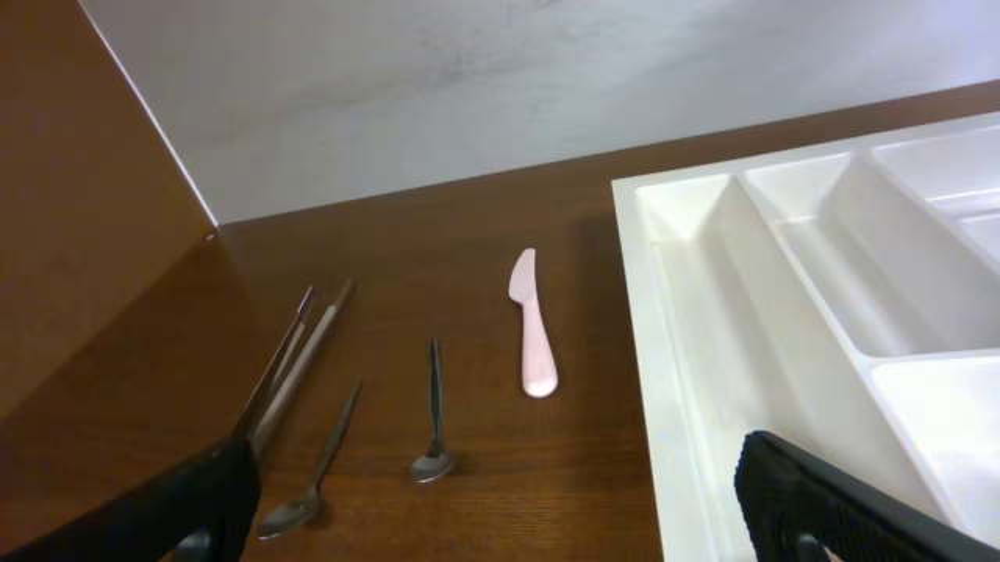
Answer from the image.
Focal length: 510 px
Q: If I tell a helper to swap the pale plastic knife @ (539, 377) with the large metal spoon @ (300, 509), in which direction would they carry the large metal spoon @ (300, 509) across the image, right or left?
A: Right
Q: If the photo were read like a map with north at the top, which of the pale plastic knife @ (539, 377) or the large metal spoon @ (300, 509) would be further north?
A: The pale plastic knife
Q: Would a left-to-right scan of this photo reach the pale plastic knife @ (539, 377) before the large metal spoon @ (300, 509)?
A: No
